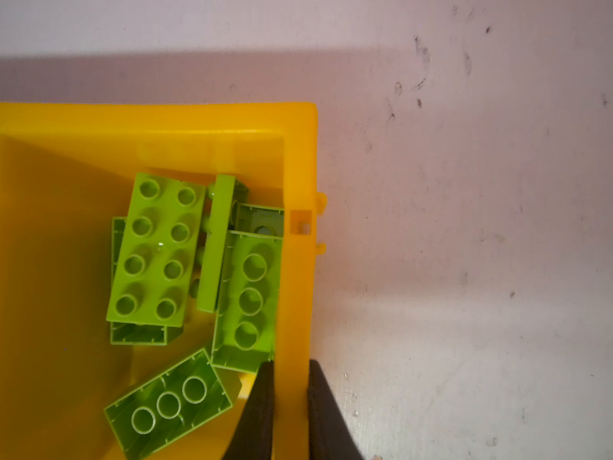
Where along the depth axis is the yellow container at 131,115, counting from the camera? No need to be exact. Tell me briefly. It's about 4 in away.
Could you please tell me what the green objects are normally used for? Building and play
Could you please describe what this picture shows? A yellow-orange plastic bin holding several green toy building bricks sits on a pale, scuffed surface, with dark gripper fingers at the bottom edge of the view.
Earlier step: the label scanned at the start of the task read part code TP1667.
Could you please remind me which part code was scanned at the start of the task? The part code scanned at the start was TP1667.
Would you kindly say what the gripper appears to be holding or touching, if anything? It appears to be at the bin's rim
